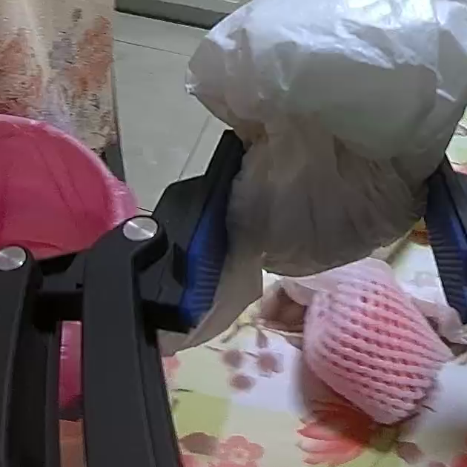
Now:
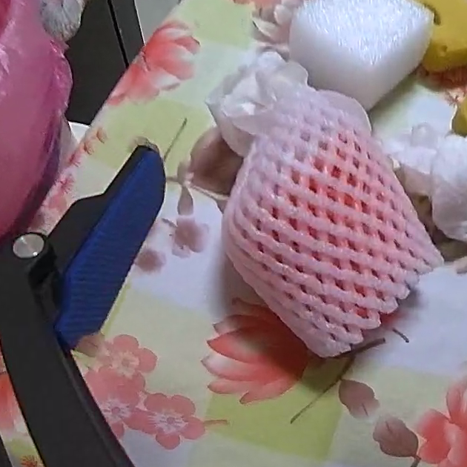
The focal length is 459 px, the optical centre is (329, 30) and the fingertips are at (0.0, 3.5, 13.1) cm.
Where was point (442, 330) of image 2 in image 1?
[456, 402]
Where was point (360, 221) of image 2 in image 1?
[402, 334]
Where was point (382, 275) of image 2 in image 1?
[421, 365]
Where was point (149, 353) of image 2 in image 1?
[256, 445]
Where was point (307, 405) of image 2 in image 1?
[376, 461]
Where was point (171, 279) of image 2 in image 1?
[262, 393]
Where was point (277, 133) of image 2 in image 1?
[341, 287]
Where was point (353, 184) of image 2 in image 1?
[394, 313]
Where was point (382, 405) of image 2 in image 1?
[426, 454]
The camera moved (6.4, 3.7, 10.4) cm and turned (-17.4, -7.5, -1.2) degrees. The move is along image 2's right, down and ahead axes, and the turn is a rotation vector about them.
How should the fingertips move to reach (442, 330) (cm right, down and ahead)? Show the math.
In image 1: (456, 402)
Lens distortion: too large to triangulate
Estimated depth ≈ 18.3 cm
Right of the camera ≈ 5.5 cm
Down from the camera ≈ 14.6 cm
From the fingertips = (right, down, depth) − fingertips = (5.5, 14.6, 18.3) − (0.0, 3.5, 13.1) = (5.5, 11.1, 5.2) cm
Between the fingers? no
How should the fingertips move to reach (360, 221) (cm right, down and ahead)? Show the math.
In image 1: (402, 334)
Lens distortion: too large to triangulate
Estimated depth ≈ 16.6 cm
Right of the camera ≈ 1.2 cm
Down from the camera ≈ 7.4 cm
From the fingertips = (right, down, depth) − fingertips = (1.2, 7.4, 16.6) − (0.0, 3.5, 13.1) = (1.2, 3.9, 3.5) cm
Between the fingers? no
